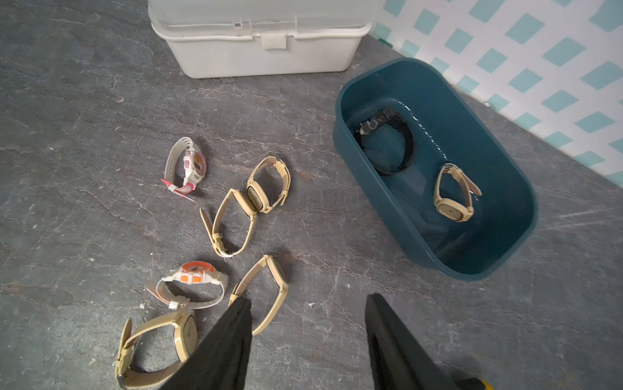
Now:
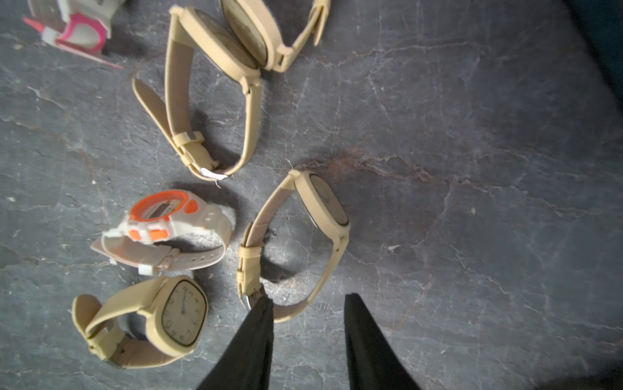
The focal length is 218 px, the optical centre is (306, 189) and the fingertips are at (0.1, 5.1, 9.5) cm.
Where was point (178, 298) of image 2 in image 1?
[188, 325]
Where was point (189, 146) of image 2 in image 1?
[218, 239]
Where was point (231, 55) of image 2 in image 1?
[247, 205]
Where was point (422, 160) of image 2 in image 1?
[324, 258]
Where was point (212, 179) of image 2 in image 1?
[224, 257]
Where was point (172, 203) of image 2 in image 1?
[201, 267]
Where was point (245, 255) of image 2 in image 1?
[233, 298]
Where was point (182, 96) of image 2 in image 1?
[220, 217]
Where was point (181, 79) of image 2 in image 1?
[222, 211]
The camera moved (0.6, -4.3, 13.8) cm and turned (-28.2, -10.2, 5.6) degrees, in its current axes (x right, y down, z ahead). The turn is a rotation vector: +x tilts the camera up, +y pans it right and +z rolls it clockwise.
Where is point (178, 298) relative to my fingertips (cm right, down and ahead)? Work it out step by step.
Same point in image 1: (188, 325)
Lens distortion: small
With the camera's turn undone = (188, 325) rotated by (28.2, 10.2, -5.6) degrees = (254, 206)
Parallax in y = 206 − 298 = -92 px
Pixels from centre = 206 − 189 = 17 px
Depth = (focal length × move down − pixels from centre × move ahead) ÷ parallax = (218 × (-4.3) − 17 × 13.8) ÷ (-92) = (-937.4 − 234.6) ÷ (-92) = -1172 ÷ (-92) = 12.7 cm
Right of the camera ≈ -7.5 cm
Down from the camera ≈ 5.9 cm
From the fingertips = (right, down, depth) − fingertips = (-7.5, 5.9, 12.7) − (0.1, 5.1, 9.5) = (-7.6, 0.8, 3.2) cm
Is that point where the fingertips would close? no
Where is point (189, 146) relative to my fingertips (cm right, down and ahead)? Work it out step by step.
Same point in image 1: (218, 239)
Lens distortion: small
With the camera's turn undone = (218, 239) rotated by (28.2, 10.2, -5.6) degrees = (261, 136)
Parallax in x = 261 − 189 = 72 px
Pixels from centre = 261 − 306 = -45 px
Depth = (focal length × move right − pixels from centre × move ahead) ÷ parallax = (218 × 0.6 − (-45) × 13.8) ÷ 72 = (130.8 − (-621)) ÷ 72 = 751.8 ÷ 72 = 10.4 cm
Right of the camera ≈ -5.6 cm
Down from the camera ≈ -1.9 cm
From the fingertips = (right, down, depth) − fingertips = (-5.6, -1.9, 10.4) − (0.1, 5.1, 9.5) = (-5.7, -7.0, 0.9) cm
Is that point where the fingertips would close? no
